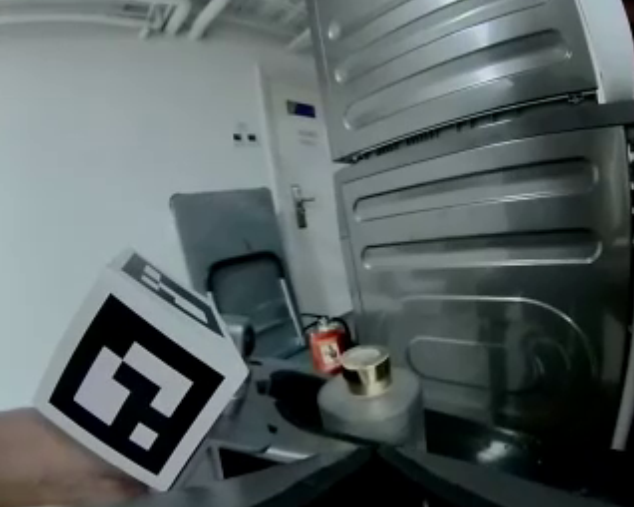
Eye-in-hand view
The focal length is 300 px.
1. Give me the range from the camera to the point at (x=329, y=268).
[A] 2.5 ft [B] 4.5 ft [C] 1.4 ft [D] 8.0 ft
[D]
2. Range to the point at (x=585, y=374)?
[A] 0.6 ft [B] 0.4 ft [C] 1.0 ft
[C]
3. Now find how far the point at (x=188, y=50) is from the point at (x=329, y=268).
[A] 6.1 ft [B] 4.1 ft
[A]
4. I want to know how far the point at (x=188, y=50) is from the camera.
[A] 6.0 ft [B] 3.2 ft
[A]
